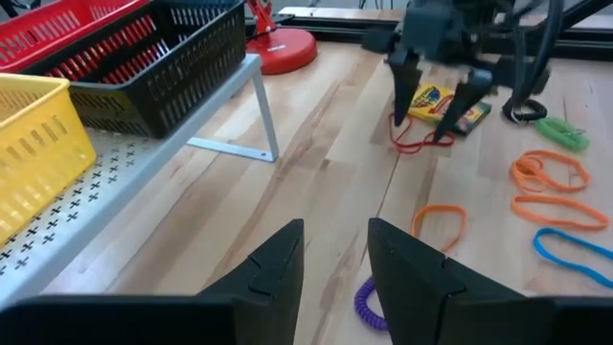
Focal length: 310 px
Q: The yellow crayon box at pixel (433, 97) — how far ahead of the fingertips along the approach axis?
(A) 26.9 in
(B) 14.0 in
A: (B) 14.0 in
Q: Horizontally speaking, is the yellow crayon box right of the tool tip?
(A) No
(B) Yes
A: (B) Yes
Q: need to line up on the yellow basket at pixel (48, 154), how much each way
(A) 6.7 in left, 0.1 in up
(B) 6.7 in right, 0.1 in up
A: (A) 6.7 in left, 0.1 in up
Q: What's the forward offset of the yellow basket from the fingertips along the tool axis?
(A) 4.9 in
(B) 3.3 in
A: (B) 3.3 in
